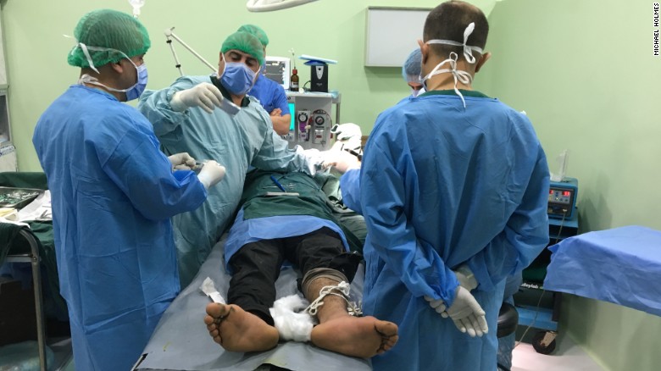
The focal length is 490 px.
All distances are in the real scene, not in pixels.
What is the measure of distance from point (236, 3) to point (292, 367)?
147 inches

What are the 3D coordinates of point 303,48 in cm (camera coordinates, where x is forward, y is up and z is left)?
(433, 122, 24)

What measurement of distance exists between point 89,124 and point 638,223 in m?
2.38

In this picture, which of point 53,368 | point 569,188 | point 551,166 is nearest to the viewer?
point 53,368

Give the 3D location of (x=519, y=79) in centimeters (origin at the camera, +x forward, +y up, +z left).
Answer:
(369, 81, -143)

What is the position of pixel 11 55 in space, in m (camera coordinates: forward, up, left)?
(4.17, 1.12, 2.74)

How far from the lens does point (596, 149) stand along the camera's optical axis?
8.80ft

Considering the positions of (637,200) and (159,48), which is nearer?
(637,200)

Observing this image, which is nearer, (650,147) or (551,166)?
(650,147)

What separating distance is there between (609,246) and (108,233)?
1.72 metres

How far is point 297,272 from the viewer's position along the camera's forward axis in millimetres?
1763

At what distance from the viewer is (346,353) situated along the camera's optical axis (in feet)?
4.00

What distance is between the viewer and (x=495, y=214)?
122 centimetres

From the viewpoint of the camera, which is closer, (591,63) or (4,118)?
(591,63)

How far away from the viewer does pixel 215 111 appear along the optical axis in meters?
1.98

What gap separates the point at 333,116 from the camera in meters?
4.38

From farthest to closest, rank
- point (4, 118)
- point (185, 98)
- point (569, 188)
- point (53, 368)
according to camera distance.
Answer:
1. point (4, 118)
2. point (569, 188)
3. point (53, 368)
4. point (185, 98)

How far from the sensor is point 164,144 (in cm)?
186

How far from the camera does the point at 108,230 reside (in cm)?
136

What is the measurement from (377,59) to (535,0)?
4.45 feet

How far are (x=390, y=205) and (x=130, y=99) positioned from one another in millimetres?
890

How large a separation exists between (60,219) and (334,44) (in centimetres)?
334

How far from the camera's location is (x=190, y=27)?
13.8 feet
